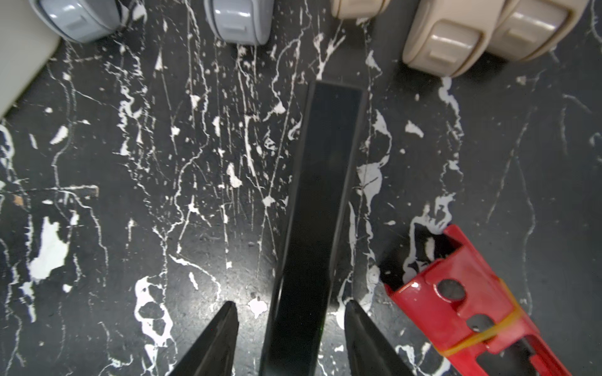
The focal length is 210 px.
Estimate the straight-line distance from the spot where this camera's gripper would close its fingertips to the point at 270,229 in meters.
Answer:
0.05

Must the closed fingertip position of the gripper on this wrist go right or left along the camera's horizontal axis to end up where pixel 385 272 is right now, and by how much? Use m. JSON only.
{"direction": "right", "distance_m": 0.052}

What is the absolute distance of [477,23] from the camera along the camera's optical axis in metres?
0.09

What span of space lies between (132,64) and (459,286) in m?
0.22

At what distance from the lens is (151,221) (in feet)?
0.44

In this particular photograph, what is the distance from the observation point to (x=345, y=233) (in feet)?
0.41

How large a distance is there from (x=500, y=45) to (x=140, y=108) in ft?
0.66

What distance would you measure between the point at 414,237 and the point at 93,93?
0.711 ft

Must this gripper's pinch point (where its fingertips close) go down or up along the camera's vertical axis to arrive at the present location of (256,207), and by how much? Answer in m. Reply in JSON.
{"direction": "up", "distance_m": 0.040}

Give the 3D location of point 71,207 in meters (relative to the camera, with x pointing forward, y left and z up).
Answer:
(0.140, 0.149, -0.011)

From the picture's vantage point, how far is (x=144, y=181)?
135mm

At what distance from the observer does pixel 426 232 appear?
0.12 metres

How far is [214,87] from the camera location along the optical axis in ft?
0.42

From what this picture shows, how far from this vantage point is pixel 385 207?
12.1 cm

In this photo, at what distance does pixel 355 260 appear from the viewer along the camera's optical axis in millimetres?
124

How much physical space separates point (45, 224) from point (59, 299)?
49 millimetres

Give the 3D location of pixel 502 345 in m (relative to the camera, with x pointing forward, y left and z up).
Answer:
(0.096, -0.095, -0.066)

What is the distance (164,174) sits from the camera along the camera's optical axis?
0.439ft

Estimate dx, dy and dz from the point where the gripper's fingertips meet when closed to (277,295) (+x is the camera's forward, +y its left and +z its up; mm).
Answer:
(3, 8, 5)

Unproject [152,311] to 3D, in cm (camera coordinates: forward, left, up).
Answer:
(13.7, 9.2, -7.4)

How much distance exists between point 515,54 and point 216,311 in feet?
0.68

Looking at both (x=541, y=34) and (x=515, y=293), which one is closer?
(x=541, y=34)

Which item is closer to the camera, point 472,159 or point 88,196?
point 472,159

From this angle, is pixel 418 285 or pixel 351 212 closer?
pixel 418 285

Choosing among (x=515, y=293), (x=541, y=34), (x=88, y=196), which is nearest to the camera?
(x=541, y=34)

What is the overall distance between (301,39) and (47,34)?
0.16 metres

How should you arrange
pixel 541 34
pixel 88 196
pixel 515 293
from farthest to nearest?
pixel 88 196 → pixel 515 293 → pixel 541 34
